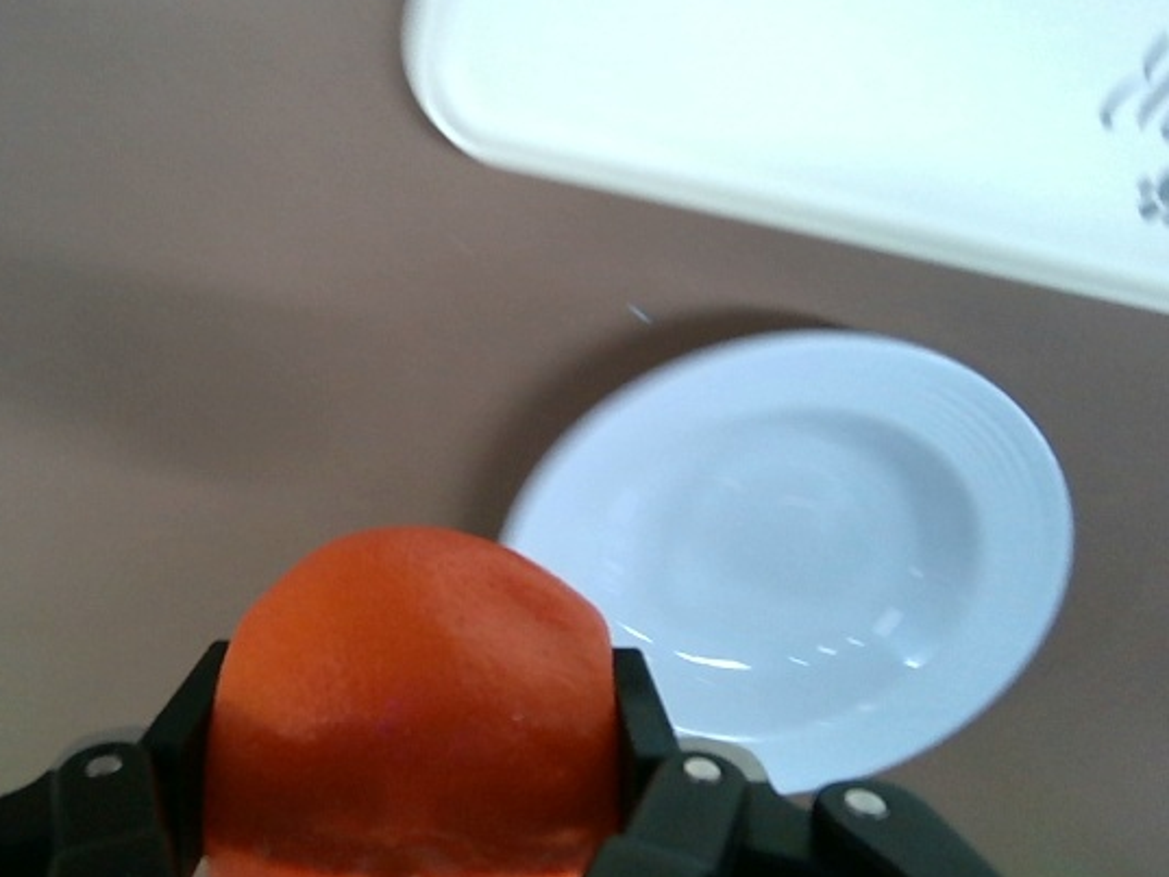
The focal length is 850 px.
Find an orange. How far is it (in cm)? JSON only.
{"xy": [412, 740], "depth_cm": 11.5}
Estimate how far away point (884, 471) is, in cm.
32.9
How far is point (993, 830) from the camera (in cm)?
42.3
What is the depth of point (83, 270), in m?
0.307
